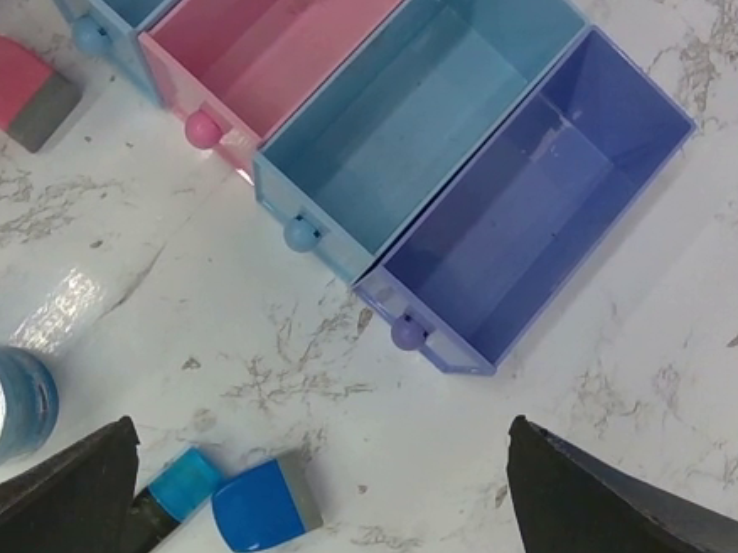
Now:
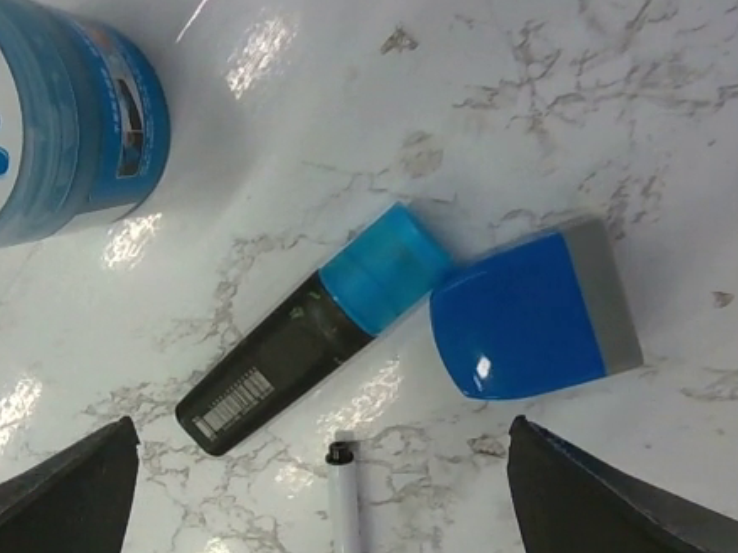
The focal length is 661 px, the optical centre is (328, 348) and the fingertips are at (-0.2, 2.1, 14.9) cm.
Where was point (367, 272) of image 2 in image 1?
[176, 484]
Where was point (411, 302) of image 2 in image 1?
[201, 500]
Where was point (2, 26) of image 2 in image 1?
out of view
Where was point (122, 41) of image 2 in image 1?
[36, 362]
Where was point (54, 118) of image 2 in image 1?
[16, 410]
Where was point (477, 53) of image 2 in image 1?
[230, 370]
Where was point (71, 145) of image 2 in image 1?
[20, 423]
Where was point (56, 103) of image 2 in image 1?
[17, 403]
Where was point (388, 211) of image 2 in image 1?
[187, 451]
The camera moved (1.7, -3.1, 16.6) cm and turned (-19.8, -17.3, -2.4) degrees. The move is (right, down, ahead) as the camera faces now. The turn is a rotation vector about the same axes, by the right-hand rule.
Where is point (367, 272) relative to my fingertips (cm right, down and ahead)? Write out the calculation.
In image 1: (176, 484)
Lens distortion: small, but the parallax is too slight for a reliable depth
Estimated depth ~ 19.3 cm
Right of the camera = (x - centre x) * depth / focal length = (367 - 328) * 19.3 / 661 = 1.1 cm
Down from the camera = (y - centre y) * depth / focal length = (272 - 348) * 19.3 / 661 = -2.2 cm
From the fingertips = (right, down, depth) - fingertips = (1.1, -2.2, 19.3) - (-0.2, 2.1, 14.9) = (1.3, -4.3, 4.4) cm
If I closed now, would that point be between the fingertips? no
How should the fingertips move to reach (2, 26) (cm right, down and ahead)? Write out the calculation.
In image 1: out of view, so can't triangulate
Estimated depth ~ 14.2 cm
Right of the camera = (x - centre x) * depth / focal length = (2 - 328) * 14.2 / 661 = -7.0 cm
Down from the camera = (y - centre y) * depth / focal length = (26 - 348) * 14.2 / 661 = -6.9 cm
From the fingertips = (right, down, depth) - fingertips = (-7.0, -6.9, 14.2) - (-0.2, 2.1, 14.9) = (-6.8, -9.0, -0.7) cm
If I closed now, would that point be between the fingertips? no
